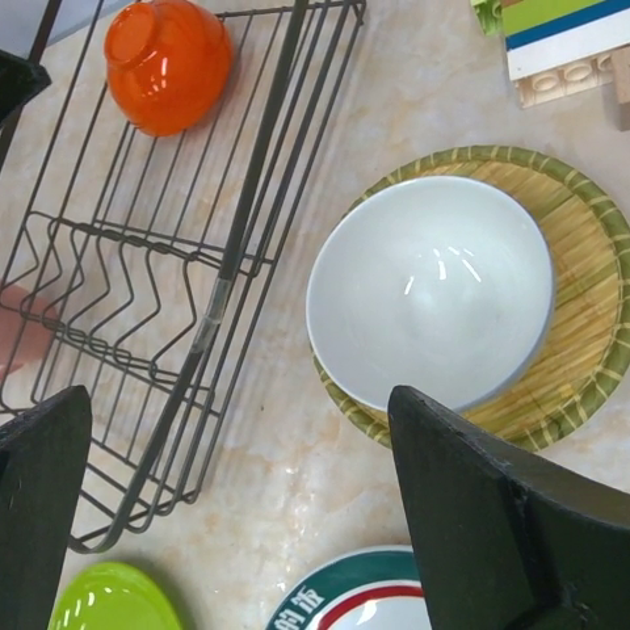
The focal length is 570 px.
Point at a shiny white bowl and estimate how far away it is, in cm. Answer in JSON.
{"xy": [429, 281], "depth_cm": 31.6}
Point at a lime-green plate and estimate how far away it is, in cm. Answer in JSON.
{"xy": [113, 600], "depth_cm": 41.9}
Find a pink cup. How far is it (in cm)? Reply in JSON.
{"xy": [16, 340], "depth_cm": 49.1}
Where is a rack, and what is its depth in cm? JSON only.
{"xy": [151, 236], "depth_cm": 49.4}
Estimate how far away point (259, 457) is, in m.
0.386
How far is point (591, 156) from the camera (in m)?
0.307
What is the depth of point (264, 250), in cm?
41.1
